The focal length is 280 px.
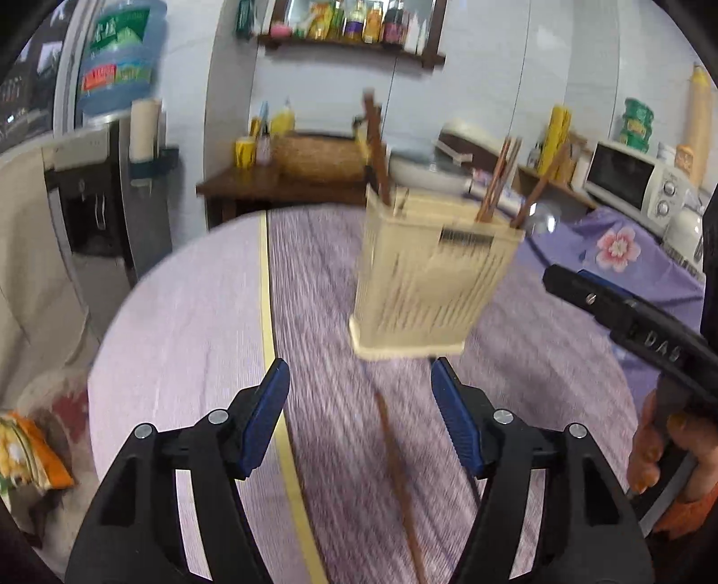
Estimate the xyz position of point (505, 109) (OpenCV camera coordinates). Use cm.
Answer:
(68.7, -84.6, 95.3)

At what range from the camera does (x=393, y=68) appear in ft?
2.870

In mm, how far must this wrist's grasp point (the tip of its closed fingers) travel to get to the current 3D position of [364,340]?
145

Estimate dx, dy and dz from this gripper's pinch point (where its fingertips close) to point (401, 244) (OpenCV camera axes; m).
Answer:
(0.032, -0.070, 0.074)

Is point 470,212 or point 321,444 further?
point 470,212

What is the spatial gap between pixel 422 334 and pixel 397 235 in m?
0.121

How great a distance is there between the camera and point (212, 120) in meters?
0.683

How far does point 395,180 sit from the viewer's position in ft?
2.709

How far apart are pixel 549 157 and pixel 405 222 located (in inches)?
48.34

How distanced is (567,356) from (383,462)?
0.323 m

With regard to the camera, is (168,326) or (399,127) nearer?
(168,326)

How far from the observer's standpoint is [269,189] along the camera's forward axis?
727 mm

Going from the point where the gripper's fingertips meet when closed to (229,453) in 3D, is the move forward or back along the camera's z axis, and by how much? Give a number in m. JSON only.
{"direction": "back", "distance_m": 0.071}

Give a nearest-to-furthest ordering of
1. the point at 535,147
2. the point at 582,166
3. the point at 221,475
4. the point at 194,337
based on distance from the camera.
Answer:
the point at 221,475
the point at 194,337
the point at 582,166
the point at 535,147

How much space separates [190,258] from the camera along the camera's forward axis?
370mm

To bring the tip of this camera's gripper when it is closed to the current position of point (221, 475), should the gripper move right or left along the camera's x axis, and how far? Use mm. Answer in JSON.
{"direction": "left", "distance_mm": 33}

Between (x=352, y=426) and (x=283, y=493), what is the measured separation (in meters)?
0.083

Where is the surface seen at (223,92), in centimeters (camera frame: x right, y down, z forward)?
(-46.4, -67.7, 68.3)

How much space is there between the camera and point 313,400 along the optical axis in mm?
229

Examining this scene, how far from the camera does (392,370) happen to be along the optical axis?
0.271 meters

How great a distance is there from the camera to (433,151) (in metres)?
1.093

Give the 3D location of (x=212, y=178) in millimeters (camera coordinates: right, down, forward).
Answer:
(-491, -376, 780)

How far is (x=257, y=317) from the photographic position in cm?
30.0

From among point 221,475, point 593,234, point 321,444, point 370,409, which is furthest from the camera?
point 593,234

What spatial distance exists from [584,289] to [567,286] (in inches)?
0.48

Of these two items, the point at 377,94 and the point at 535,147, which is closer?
the point at 377,94

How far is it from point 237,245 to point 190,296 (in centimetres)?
14.0
